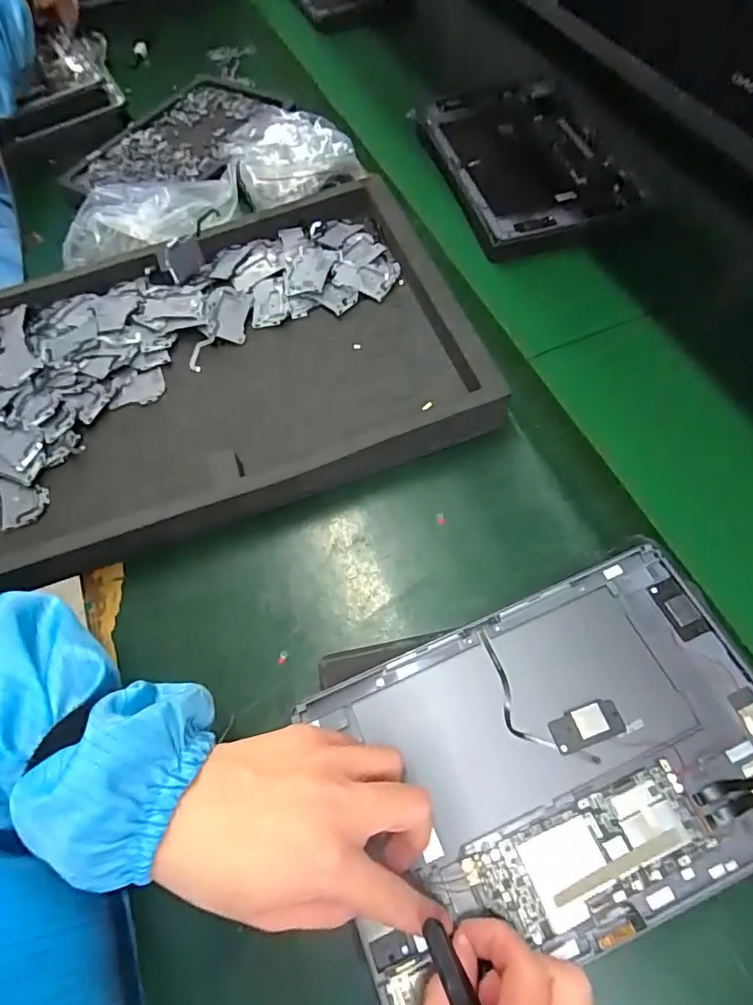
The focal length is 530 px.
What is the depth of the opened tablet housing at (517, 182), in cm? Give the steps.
Endpoints: (417, 119), (642, 203)
True size: about 26.4 cm
Apparent size = sqrt((642 - 417)^2 + (203 - 119)^2) = 240 px
Distance = focal length * true size / apparent size = 530 * 26.4 / 240 = 58.3 cm
